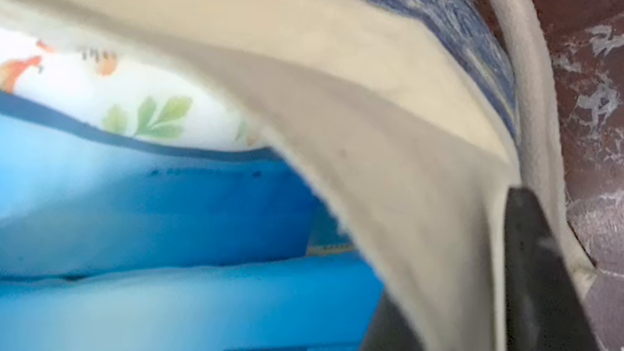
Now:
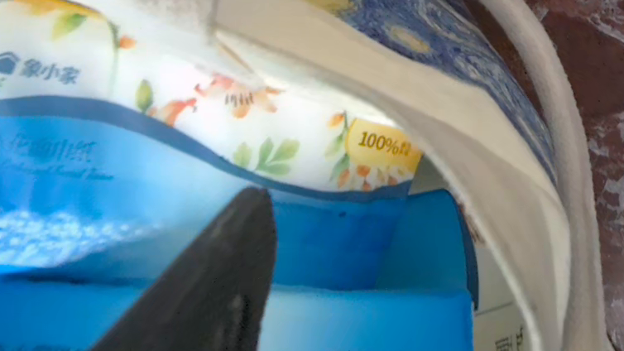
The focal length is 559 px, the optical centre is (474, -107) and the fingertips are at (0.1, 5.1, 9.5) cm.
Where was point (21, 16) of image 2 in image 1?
out of view
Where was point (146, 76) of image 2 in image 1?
out of view
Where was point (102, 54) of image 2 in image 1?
out of view
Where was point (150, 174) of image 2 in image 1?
out of view
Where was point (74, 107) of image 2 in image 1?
out of view
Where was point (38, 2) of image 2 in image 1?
out of view
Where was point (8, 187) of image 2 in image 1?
out of view
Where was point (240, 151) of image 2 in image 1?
[111, 114]
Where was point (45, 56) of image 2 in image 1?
out of view
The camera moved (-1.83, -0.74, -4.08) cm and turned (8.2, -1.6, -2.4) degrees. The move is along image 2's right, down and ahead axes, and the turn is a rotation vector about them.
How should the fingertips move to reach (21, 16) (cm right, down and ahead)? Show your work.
In image 1: out of view, so can't triangulate
Depth by eye ≈ 14.5 cm
Right of the camera ≈ -11.8 cm
Down from the camera ≈ 3.0 cm
From the fingertips = (right, down, depth) − fingertips = (-11.8, 3.0, 14.5) − (0.1, 5.1, 9.5) = (-11.9, -2.1, 5.0) cm
Between the fingers? no
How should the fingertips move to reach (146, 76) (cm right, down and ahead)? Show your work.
In image 1: out of view, so can't triangulate
Depth by eye ≈ 15.3 cm
Right of the camera ≈ -9.0 cm
Down from the camera ≈ 4.7 cm
From the fingertips = (right, down, depth) − fingertips = (-9.0, 4.7, 15.3) − (0.1, 5.1, 9.5) = (-9.1, -0.4, 5.8) cm
Between the fingers? no
